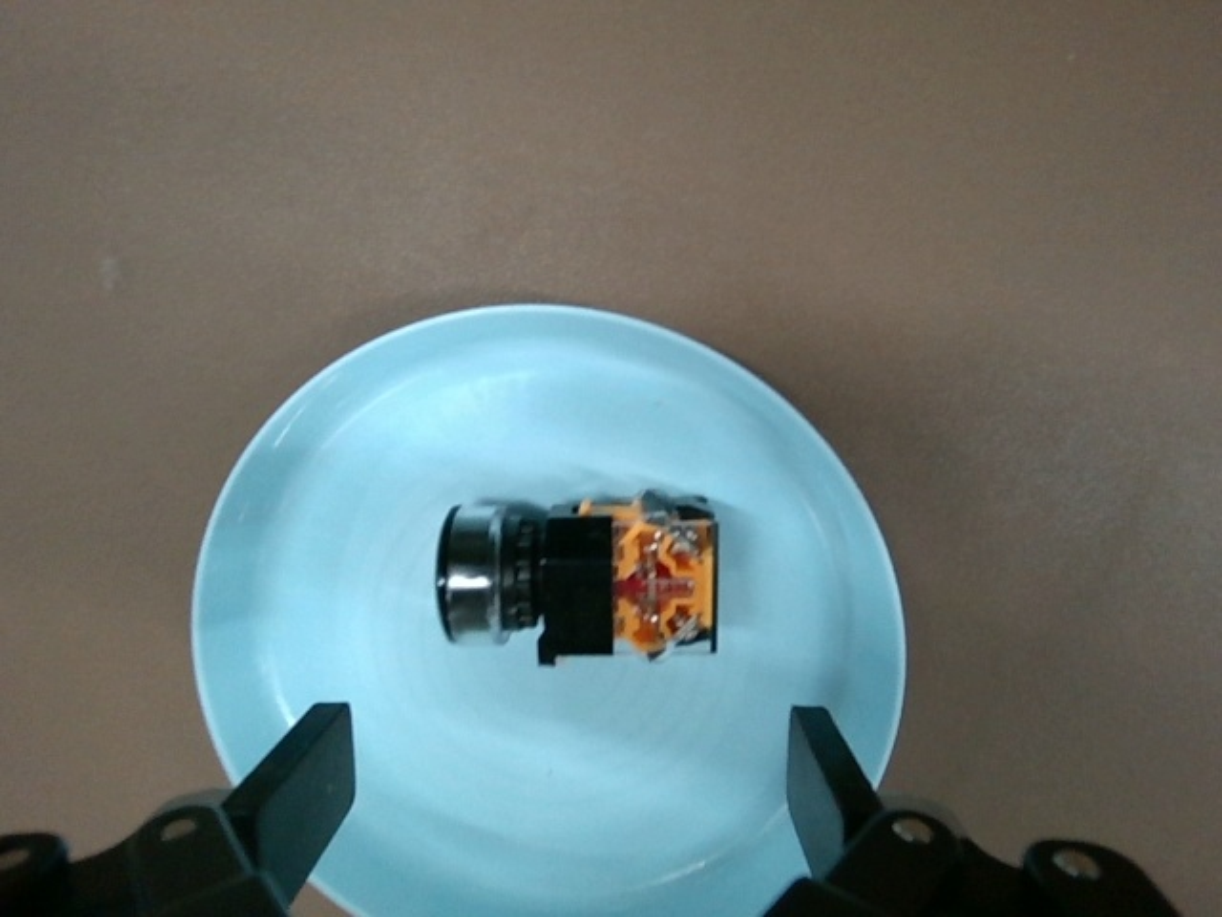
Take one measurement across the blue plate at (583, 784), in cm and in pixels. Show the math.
Actual span: about 18.1 cm
Edges: (193, 611), (900, 611)
Apparent span = 900 - 193 = 707 px
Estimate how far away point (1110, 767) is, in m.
0.203
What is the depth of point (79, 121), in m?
0.191
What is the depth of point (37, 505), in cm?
21.1
